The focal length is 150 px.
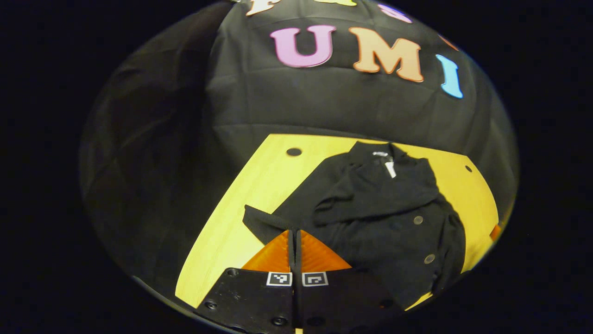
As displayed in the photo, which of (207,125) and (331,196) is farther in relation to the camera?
(207,125)

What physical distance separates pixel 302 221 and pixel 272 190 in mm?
110

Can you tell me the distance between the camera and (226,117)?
0.680m

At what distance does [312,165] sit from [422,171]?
33.9cm

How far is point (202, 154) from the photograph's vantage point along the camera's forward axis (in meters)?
0.623

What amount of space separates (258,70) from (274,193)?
2.137 feet

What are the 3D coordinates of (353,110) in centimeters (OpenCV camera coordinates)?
(25.6, -29.6, 57.8)

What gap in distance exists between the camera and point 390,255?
0.168 meters

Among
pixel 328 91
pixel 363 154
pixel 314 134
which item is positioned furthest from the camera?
pixel 314 134

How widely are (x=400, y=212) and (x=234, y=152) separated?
837 mm

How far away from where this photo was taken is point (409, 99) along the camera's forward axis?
43.9cm

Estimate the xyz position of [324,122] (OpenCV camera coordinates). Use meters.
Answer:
(0.132, -0.247, 0.649)

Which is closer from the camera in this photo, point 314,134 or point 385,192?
point 385,192

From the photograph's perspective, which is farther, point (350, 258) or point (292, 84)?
point (292, 84)

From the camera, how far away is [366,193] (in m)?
0.288

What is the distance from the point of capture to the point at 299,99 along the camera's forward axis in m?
0.607

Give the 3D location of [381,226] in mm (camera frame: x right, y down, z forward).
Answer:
(160, 122, 223)

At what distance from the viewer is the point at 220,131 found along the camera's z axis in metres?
0.726

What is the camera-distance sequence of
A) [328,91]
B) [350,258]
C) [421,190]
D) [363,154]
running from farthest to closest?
[328,91] → [363,154] → [421,190] → [350,258]

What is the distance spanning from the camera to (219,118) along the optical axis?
0.681m

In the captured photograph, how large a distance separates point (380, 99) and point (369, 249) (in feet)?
2.098

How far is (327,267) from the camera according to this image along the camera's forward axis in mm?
73

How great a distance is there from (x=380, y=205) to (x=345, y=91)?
21.47 inches
